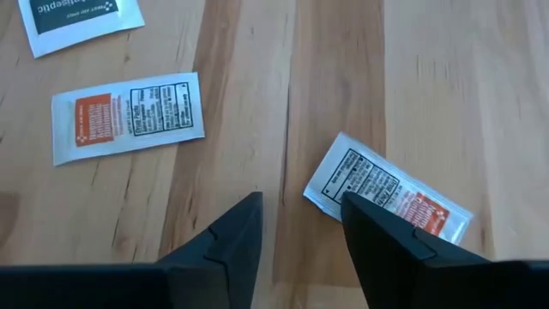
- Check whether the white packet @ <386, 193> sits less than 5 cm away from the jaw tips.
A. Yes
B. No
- A
